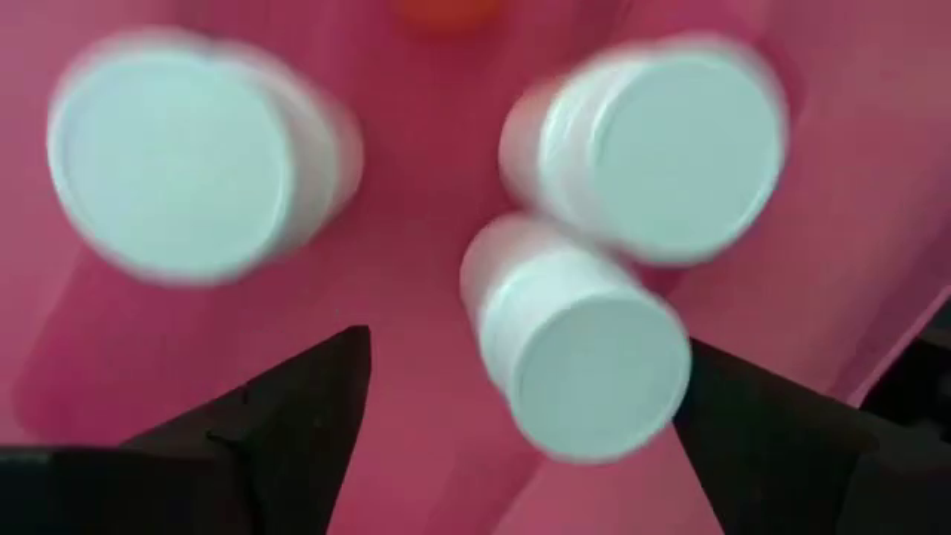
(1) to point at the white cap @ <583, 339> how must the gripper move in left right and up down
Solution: 0.3 inches to the right and 0.6 inches up.
